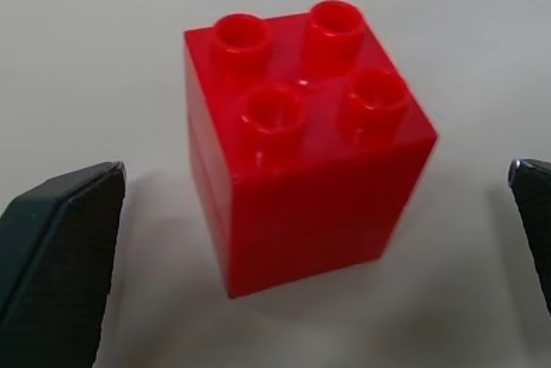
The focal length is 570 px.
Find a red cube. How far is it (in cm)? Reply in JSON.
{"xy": [304, 138], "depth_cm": 7.7}
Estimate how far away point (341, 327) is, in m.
0.09
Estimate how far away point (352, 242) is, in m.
0.09
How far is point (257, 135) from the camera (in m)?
0.07
